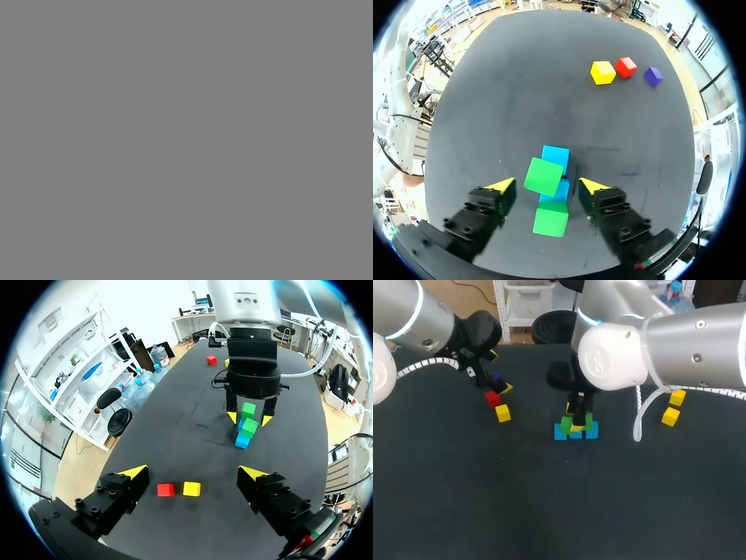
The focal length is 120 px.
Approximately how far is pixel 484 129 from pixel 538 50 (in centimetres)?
19.0

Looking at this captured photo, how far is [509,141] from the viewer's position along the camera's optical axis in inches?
6.84

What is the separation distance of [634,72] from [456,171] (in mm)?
401

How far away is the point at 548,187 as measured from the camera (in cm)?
10.3

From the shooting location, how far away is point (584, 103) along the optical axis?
0.595 ft

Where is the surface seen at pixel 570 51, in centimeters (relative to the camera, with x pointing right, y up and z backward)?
(3.8, 17.1, -20.8)

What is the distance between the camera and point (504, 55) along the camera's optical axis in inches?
8.54

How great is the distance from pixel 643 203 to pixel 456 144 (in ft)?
1.134

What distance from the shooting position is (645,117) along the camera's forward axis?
0.172m

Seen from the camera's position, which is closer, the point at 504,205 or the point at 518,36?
the point at 504,205

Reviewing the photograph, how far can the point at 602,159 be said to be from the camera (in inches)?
6.37

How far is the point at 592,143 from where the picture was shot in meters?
0.167

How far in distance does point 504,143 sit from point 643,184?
232mm

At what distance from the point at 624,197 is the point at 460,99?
11.86 inches

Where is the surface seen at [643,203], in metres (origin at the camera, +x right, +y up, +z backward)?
(0.153, -0.114, -0.140)

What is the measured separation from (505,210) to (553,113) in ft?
0.461

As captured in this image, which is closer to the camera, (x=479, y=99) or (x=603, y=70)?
(x=603, y=70)

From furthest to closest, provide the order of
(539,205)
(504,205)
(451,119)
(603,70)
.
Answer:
(451,119), (603,70), (539,205), (504,205)

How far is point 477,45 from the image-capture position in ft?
0.790

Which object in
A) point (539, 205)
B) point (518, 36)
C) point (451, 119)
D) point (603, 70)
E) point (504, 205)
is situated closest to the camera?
point (504, 205)

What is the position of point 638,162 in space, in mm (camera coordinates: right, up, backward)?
(137, -42, -157)

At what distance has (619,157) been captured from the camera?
0.161 metres

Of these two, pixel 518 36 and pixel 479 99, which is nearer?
pixel 479 99
